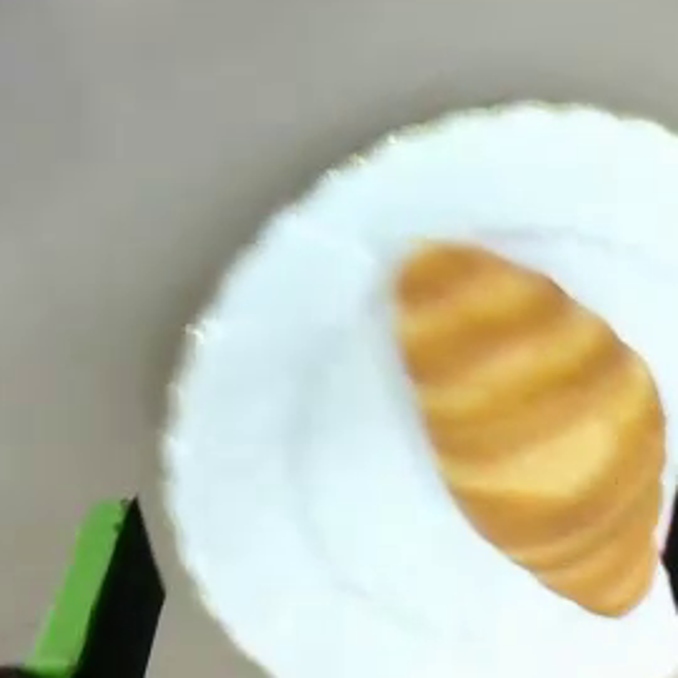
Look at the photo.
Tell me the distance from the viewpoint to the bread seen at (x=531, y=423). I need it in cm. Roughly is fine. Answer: 24 cm
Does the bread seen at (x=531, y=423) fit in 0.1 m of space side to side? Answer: yes
